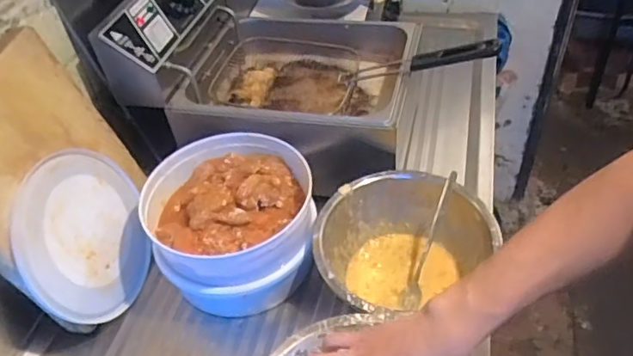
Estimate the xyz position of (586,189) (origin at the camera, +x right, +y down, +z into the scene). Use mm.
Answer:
(221, 9, 441)

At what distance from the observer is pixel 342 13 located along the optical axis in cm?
102.6

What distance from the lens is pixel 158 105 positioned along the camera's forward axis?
774 mm

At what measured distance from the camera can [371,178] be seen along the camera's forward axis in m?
0.70

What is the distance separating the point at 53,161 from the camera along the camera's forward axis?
63.3 centimetres

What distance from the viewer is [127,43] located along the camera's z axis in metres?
0.73

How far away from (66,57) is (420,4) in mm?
866

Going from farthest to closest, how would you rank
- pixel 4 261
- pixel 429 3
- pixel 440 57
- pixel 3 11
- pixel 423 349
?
pixel 429 3 → pixel 440 57 → pixel 3 11 → pixel 4 261 → pixel 423 349

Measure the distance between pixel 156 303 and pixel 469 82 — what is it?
0.54 m

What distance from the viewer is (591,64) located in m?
2.18

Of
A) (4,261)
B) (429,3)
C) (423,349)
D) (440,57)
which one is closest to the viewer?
(423,349)

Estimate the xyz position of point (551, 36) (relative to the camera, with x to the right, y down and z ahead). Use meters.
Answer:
(0.576, -0.346, 1.320)

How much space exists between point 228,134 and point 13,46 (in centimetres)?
26.6

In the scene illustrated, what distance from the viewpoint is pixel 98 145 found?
0.71 m

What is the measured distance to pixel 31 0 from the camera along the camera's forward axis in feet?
2.20

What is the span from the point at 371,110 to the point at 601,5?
5.634 feet

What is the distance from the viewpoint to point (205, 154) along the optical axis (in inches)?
29.12

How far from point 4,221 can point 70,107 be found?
178 millimetres

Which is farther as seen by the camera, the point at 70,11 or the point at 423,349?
the point at 70,11

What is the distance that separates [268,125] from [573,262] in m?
0.43

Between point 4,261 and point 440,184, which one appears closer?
point 4,261

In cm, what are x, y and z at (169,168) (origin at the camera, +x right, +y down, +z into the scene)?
(-19.2, -1.2, 70.6)
